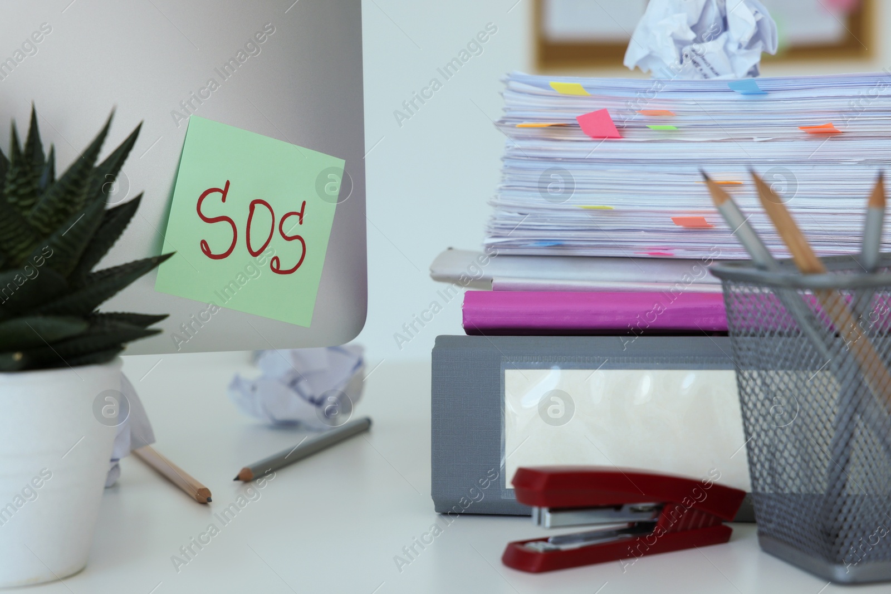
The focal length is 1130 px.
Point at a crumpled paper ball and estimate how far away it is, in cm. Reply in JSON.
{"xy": [302, 386], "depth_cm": 72.2}
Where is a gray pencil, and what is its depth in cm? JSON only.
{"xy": [304, 449], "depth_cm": 64.0}
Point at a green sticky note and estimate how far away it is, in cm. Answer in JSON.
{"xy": [249, 222], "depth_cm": 54.3}
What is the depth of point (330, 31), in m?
0.569
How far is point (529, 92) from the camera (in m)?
0.583
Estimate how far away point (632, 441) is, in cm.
52.1
